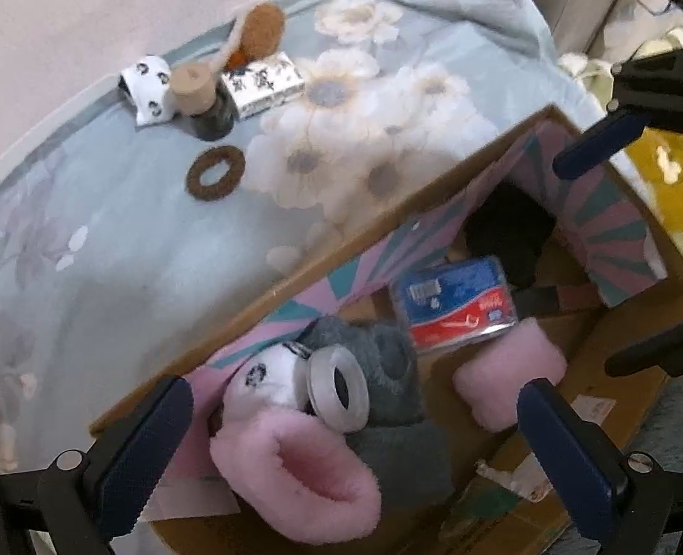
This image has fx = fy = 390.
> Compare the surface at (481, 419) with the surface at (241, 2): which one is closer to the camera?
the surface at (481, 419)
> Compare the surface at (385, 437) with the surface at (420, 73): which one is closer to the camera?
the surface at (385, 437)
> Compare the surface at (389, 70) with the surface at (315, 336): which one is closer to the camera?
the surface at (315, 336)
